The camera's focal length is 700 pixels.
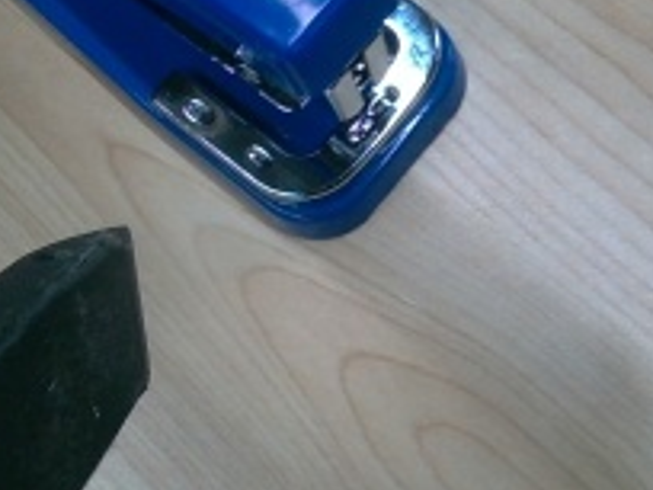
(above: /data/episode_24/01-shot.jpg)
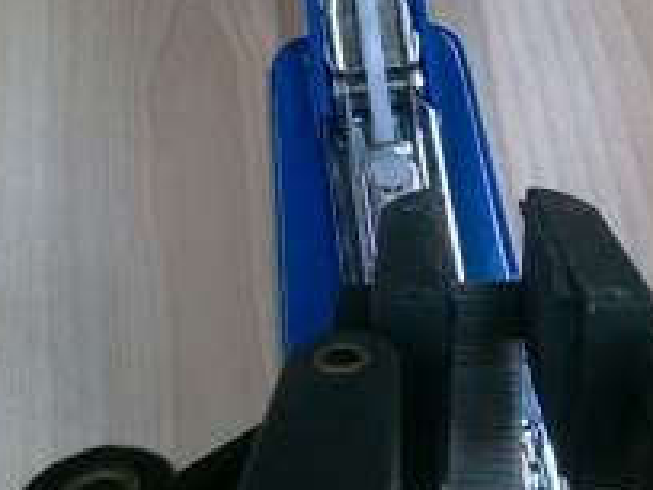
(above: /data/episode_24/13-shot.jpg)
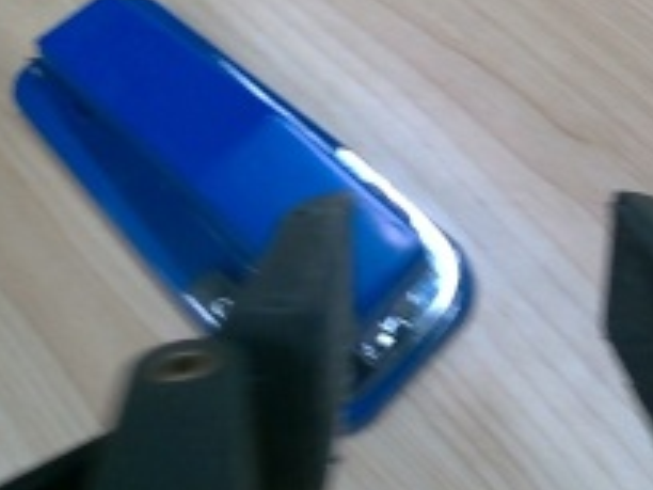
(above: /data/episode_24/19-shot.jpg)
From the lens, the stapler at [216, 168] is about 173 mm away.
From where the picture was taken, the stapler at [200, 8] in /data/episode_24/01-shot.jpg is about 110 mm away.
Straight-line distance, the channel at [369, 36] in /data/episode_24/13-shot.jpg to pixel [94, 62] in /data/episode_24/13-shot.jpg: 78 mm.
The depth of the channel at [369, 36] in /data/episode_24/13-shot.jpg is 147 mm.
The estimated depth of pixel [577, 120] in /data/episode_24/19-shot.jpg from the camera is 187 mm.
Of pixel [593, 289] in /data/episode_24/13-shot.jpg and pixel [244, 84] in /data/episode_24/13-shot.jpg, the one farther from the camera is pixel [244, 84] in /data/episode_24/13-shot.jpg.
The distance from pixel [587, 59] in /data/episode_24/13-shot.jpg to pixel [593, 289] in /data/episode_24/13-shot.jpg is 122 mm.
